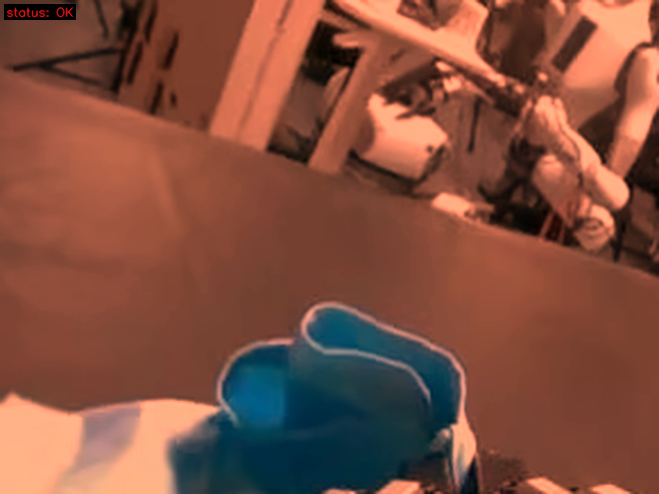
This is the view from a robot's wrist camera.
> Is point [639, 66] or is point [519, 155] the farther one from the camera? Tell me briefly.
Point [519, 155], by depth.
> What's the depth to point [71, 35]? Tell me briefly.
Maybe 2.89 m.
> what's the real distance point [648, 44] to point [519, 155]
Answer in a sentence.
I'd say 0.50 m.
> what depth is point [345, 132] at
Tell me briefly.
About 1.67 m from the camera.
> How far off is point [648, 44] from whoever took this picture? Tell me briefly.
Maybe 1.94 m.
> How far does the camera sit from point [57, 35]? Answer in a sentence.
It's roughly 2.83 m from the lens.
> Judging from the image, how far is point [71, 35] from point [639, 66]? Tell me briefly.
Estimated: 2.01 m.
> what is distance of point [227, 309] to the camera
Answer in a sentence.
Point [227, 309] sits about 0.43 m away.
